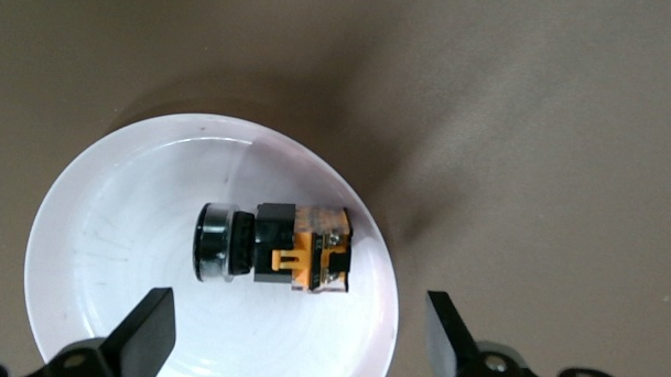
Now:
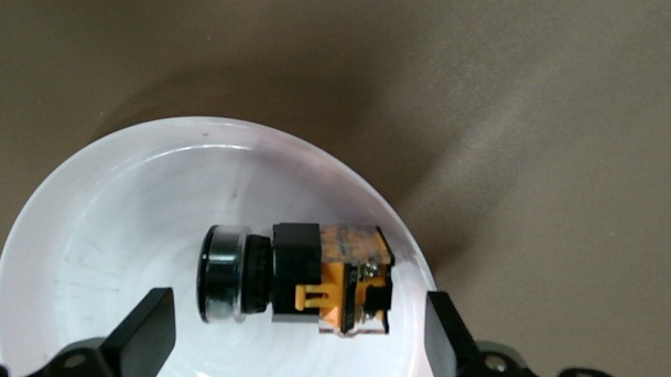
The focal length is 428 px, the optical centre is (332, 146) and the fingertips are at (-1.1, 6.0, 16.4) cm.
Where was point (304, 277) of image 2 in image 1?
[279, 244]
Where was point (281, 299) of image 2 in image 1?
[260, 261]
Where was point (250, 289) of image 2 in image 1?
[236, 253]
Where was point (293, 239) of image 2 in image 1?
[273, 215]
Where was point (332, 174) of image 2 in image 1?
[307, 164]
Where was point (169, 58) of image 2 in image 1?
[173, 64]
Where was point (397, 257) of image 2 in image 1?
[357, 230]
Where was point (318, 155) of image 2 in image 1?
[296, 148]
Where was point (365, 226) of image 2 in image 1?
[334, 207]
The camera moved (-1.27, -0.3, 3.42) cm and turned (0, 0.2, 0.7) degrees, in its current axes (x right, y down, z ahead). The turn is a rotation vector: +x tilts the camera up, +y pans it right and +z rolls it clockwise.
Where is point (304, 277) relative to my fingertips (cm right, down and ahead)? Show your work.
In image 1: (279, 244)
Lens distortion: small
With the camera's turn undone = (279, 244) rotated by (0, -0.2, -0.7) degrees = (279, 245)
Parallax in y = 245 - 277 = -32 px
Pixels from centre = 245 - 146 = 99 px
Depth = (focal length * move down - pixels from centre * move ahead) / parallax = (428 * (-0.3) - 99 * 3.42) / (-32) = (-128.4 - 338.58) / (-32) = -466.98 / (-32) = 14.6 cm
Right of the camera = (x - centre x) * depth / focal length = (304 - 332) * 14.6 / 428 = -1.0 cm
Down from the camera = (y - centre y) * depth / focal length = (277 - 146) * 14.6 / 428 = 4.5 cm
Offset = (right, down, depth) - fingertips = (-1.0, 4.5, 14.6) - (-1.1, 6.0, 16.4) = (0.1, -1.5, -1.8) cm
Would closing now pinch that exact spot? maybe
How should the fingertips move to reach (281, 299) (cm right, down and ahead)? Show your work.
In image 1: (260, 261)
Lens distortion: small
With the camera's turn undone = (260, 261) rotated by (0, -0.2, -0.7) degrees = (260, 262)
Parallax in y = 262 - 299 = -37 px
Pixels from centre = 262 - 146 = 116 px
Depth = (focal length * move down - pixels from centre * move ahead) / parallax = (428 * (-0.3) - 116 * 3.42) / (-37) = (-128.4 - 396.72) / (-37) = -525.12 / (-37) = 14.2 cm
Right of the camera = (x - centre x) * depth / focal length = (281 - 332) * 14.2 / 428 = -1.7 cm
Down from the camera = (y - centre y) * depth / focal length = (299 - 146) * 14.2 / 428 = 5.1 cm
Offset = (right, down, depth) - fingertips = (-1.7, 5.1, 14.2) - (-1.1, 6.0, 16.4) = (-0.6, -0.9, -2.2) cm
Would closing now pinch that exact spot? maybe
